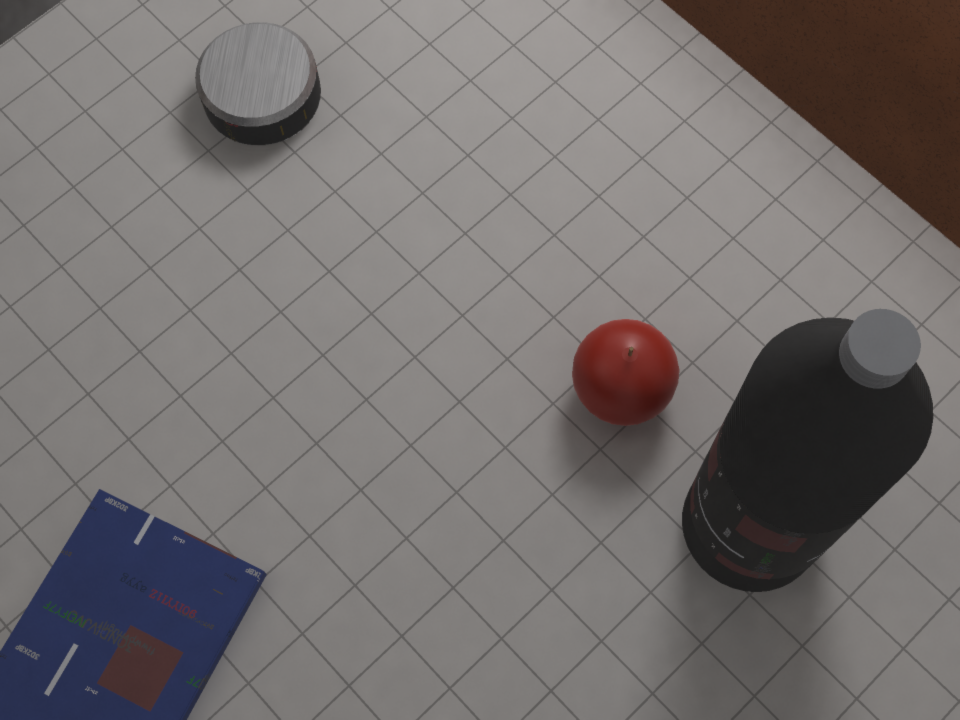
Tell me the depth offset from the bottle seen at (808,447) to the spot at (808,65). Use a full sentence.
The depth of the spot at (808,65) exceeds that of the bottle seen at (808,447) by 44.7cm.
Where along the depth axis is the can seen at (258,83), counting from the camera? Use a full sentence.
The distance from the camera to the can seen at (258,83) is 92.3cm.
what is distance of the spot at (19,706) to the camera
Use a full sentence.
The distance between the lens and the spot at (19,706) is 79.6cm.
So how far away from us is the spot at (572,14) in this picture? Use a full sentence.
The spot at (572,14) has a depth from the camera of 98.2cm.
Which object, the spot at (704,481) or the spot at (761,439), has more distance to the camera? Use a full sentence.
Between the spot at (704,481) and the spot at (761,439), the greater distance from the camera belongs to the spot at (704,481).
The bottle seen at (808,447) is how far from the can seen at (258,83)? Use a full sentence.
The 3D distance between the can seen at (258,83) and the bottle seen at (808,447) comes to 50.0cm.
